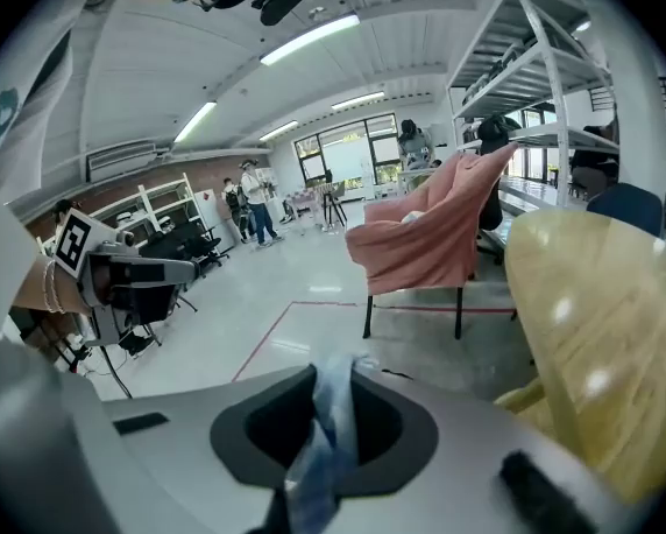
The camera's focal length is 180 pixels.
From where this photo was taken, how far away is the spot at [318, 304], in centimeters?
About 131.1 cm
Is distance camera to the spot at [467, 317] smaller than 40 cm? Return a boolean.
False
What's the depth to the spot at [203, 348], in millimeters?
About 1098 mm
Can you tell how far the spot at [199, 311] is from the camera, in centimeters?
About 162.1 cm
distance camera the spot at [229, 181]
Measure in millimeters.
About 3534 mm
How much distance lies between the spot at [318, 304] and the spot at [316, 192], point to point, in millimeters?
About 2154 mm
